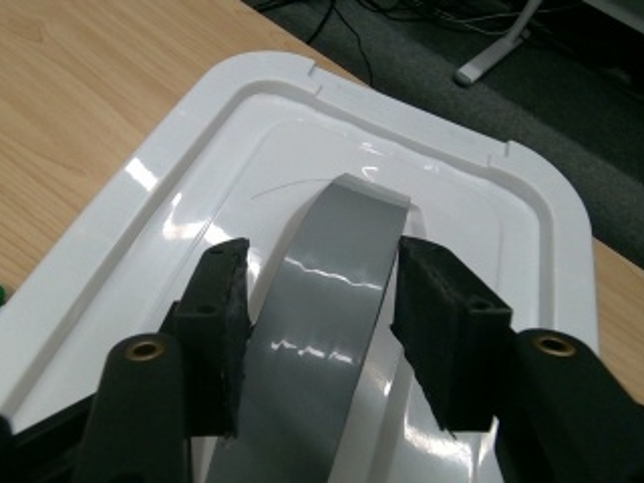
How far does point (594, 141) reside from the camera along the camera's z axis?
1.597 metres

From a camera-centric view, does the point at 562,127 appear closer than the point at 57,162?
No

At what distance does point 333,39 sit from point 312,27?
9.0 centimetres

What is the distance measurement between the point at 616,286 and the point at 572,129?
4.830 ft

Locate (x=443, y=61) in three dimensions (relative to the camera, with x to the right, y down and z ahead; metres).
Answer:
(0.445, -0.665, 1.651)

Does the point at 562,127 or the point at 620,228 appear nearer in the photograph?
the point at 620,228

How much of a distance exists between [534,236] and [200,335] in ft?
0.636

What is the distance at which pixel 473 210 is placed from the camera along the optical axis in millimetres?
221

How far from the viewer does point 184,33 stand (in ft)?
1.273

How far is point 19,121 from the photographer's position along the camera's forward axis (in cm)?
29.6

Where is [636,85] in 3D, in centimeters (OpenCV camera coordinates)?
(123.6, -61.5, 182.3)

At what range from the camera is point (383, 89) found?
4.875 feet

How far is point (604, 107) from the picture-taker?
5.678 ft

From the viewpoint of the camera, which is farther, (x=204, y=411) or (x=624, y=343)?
(x=624, y=343)

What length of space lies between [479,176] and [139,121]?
24.5cm

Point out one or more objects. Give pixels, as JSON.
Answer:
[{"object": "grey handle", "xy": [335, 302]}]

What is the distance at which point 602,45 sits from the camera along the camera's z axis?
6.038 feet

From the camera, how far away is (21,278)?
241mm
